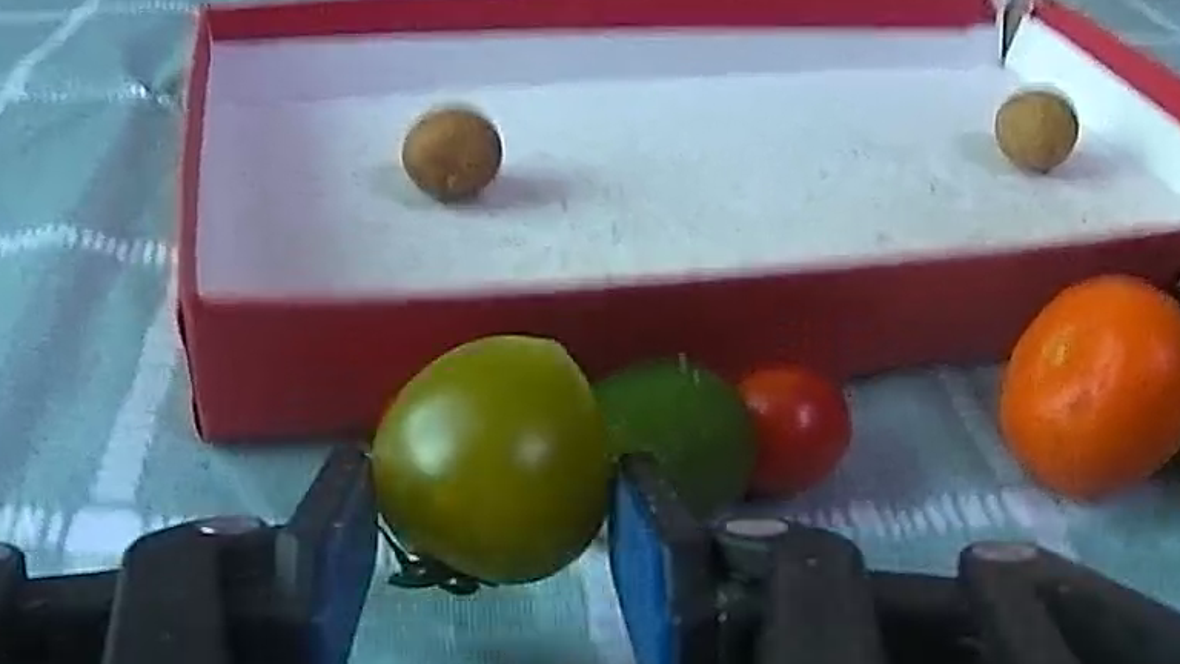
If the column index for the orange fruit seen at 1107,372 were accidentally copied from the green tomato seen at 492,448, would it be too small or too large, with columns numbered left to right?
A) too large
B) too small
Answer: B
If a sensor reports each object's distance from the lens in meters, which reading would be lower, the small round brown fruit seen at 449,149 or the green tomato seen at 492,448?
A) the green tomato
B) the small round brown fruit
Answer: A
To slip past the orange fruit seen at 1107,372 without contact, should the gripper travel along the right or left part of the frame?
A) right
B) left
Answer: B
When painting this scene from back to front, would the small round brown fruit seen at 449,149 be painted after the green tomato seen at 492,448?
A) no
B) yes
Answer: A
